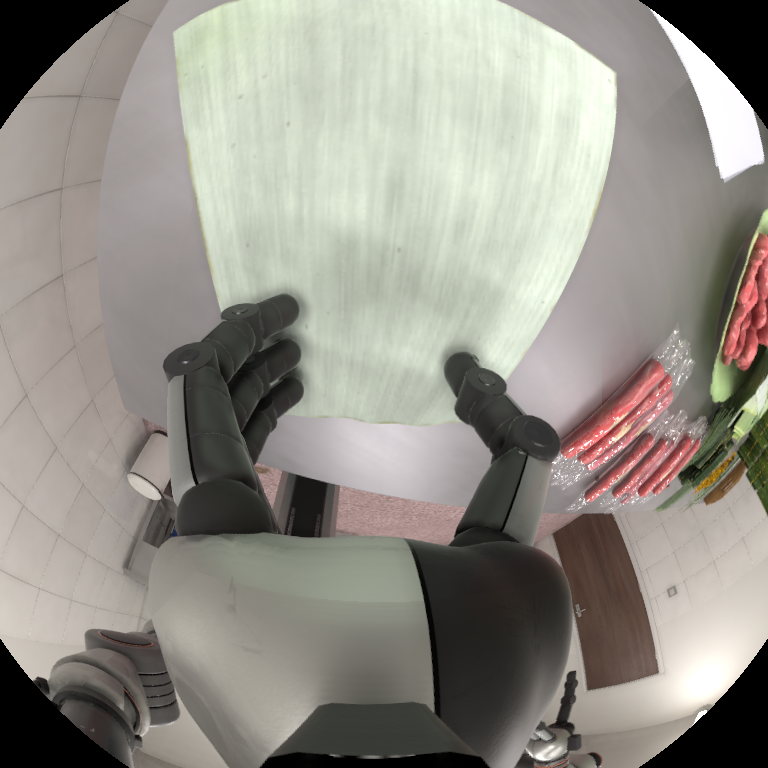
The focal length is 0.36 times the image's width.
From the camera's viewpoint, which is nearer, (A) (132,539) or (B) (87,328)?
(B) (87,328)

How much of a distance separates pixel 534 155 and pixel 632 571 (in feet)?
10.094

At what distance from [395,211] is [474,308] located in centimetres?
5.8

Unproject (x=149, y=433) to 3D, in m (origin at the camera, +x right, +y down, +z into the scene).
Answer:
(-1.534, 0.324, 1.341)

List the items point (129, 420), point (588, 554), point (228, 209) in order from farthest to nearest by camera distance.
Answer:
1. point (588, 554)
2. point (129, 420)
3. point (228, 209)

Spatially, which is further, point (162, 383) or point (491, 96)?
point (162, 383)

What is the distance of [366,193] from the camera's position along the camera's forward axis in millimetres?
92

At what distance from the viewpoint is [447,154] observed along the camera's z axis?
82 millimetres

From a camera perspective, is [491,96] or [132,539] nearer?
[491,96]

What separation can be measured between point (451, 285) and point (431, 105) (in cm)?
8.2

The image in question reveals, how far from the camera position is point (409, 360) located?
0.143m

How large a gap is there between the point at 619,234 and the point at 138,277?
264 millimetres

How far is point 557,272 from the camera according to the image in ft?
0.362

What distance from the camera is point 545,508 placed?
0.273 meters

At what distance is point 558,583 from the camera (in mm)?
34

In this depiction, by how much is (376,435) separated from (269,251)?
0.416 ft

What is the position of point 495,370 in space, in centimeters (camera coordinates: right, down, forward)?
(6.2, -0.8, 14.7)

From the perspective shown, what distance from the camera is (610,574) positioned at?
5.069ft

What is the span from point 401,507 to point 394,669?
75.80 inches

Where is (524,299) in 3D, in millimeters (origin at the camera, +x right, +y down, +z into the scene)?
(69, -42, 121)

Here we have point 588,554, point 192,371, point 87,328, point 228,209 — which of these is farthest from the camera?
point 588,554

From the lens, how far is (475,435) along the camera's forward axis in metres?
0.182

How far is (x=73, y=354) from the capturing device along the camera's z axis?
587 mm
